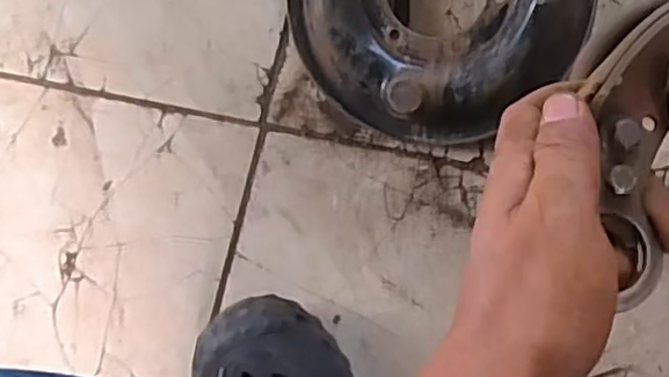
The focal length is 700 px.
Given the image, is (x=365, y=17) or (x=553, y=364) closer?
(x=553, y=364)

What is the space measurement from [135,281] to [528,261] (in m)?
0.52

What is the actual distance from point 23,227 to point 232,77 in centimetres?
22.4

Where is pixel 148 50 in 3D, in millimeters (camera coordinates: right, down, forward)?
(-166, -131, 694)

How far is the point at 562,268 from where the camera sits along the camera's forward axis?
21.8 cm

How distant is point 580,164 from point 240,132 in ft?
1.52

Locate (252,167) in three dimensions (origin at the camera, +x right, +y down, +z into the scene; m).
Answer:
(-0.069, -0.021, 0.666)

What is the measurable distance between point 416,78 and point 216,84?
0.636 ft

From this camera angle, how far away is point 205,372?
2.014 feet

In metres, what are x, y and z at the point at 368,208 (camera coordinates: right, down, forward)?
(0.033, 0.016, 0.640)

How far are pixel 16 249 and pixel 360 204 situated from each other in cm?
30.5

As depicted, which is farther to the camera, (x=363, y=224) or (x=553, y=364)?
(x=363, y=224)

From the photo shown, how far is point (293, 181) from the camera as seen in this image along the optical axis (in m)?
0.66

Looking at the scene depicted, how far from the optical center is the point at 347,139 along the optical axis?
0.65 metres

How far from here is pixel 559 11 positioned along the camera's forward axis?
55.3 centimetres

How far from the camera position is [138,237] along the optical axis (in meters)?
0.69

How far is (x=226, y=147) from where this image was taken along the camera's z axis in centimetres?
67.1

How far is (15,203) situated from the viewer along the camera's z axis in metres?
0.71

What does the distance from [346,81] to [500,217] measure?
1.353ft

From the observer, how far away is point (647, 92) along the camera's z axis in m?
0.27
